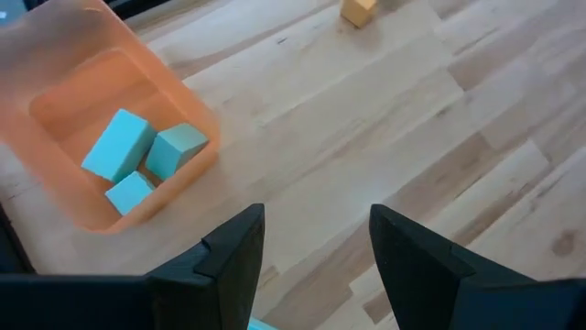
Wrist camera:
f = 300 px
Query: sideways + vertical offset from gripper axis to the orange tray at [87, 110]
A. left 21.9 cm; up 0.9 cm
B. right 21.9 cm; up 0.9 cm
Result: A
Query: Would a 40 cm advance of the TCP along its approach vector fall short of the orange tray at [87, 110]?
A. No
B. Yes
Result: A
